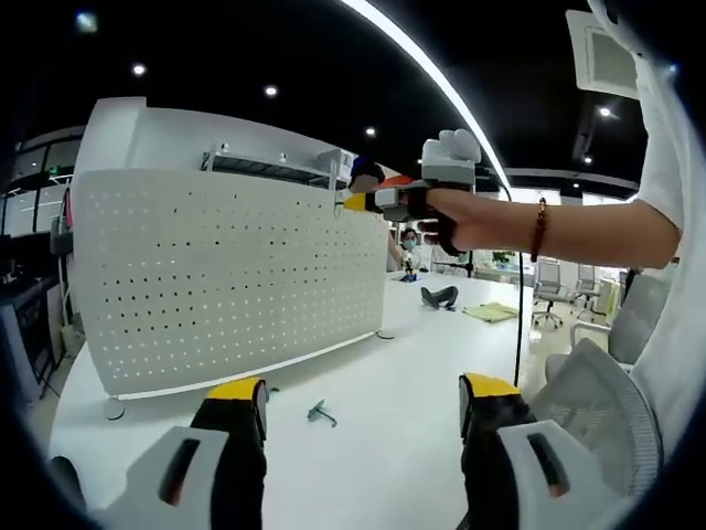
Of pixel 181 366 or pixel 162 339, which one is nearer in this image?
pixel 162 339

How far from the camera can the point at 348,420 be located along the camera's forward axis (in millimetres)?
305

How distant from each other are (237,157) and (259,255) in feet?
6.901

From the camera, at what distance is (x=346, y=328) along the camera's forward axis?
1.905ft

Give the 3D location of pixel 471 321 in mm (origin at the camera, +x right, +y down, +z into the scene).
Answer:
(419, 191, 780)

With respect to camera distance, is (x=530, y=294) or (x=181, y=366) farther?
(x=530, y=294)

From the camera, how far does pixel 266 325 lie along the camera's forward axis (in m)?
0.414

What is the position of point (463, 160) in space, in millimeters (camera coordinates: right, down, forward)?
(125, -129, 234)

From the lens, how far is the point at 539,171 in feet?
11.244

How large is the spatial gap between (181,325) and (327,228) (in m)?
0.347

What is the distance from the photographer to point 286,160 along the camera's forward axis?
2877mm

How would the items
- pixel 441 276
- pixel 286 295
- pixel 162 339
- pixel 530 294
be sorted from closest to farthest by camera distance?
pixel 162 339 → pixel 286 295 → pixel 530 294 → pixel 441 276

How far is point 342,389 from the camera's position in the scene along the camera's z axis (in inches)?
15.32

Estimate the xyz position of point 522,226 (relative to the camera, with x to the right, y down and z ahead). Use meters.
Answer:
(0.158, -0.042, 0.182)

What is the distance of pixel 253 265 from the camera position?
382 millimetres

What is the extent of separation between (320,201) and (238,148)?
271.2cm

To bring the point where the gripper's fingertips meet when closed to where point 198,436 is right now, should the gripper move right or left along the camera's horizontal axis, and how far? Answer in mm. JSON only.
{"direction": "left", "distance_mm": 51}

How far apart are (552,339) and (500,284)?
1688 mm

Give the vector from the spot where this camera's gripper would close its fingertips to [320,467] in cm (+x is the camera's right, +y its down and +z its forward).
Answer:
(-4.4, 19.1, 8.3)

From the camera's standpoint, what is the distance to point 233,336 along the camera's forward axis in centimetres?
36.4

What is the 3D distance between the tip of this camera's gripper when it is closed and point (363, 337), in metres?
0.526

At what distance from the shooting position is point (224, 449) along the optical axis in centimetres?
4.7

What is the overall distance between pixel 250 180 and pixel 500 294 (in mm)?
1441

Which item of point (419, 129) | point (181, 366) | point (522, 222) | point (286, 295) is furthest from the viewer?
point (419, 129)

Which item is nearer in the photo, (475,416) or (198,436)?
(198,436)

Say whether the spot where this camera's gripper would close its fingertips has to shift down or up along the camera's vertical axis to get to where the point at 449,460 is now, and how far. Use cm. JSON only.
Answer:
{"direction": "down", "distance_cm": 19.9}

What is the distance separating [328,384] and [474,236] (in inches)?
13.95
